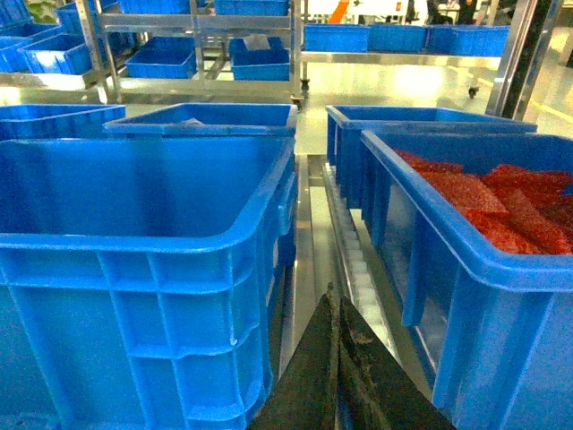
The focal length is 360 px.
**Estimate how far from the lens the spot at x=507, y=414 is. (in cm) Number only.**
24

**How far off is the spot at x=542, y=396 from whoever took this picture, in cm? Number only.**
23

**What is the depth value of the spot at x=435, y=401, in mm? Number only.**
275

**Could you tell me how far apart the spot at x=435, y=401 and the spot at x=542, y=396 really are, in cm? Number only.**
7

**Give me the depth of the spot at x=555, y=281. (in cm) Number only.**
18

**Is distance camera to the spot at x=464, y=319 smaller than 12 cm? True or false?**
false

